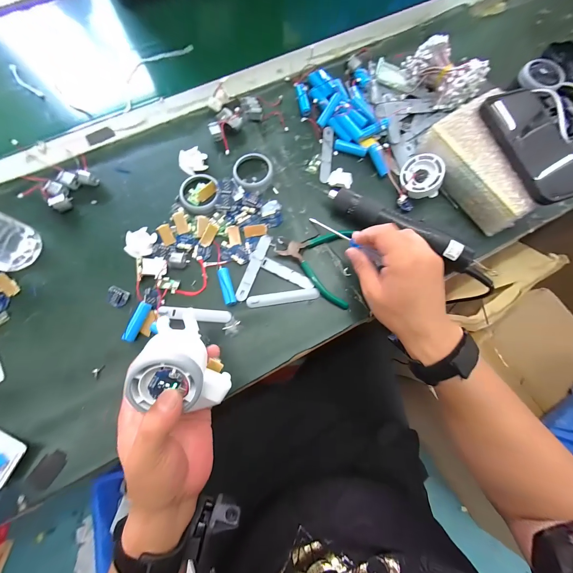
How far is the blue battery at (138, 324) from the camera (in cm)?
32.1
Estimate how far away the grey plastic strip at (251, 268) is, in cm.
34.9
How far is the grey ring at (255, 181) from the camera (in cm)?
37.9
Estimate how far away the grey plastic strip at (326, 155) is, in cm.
39.7
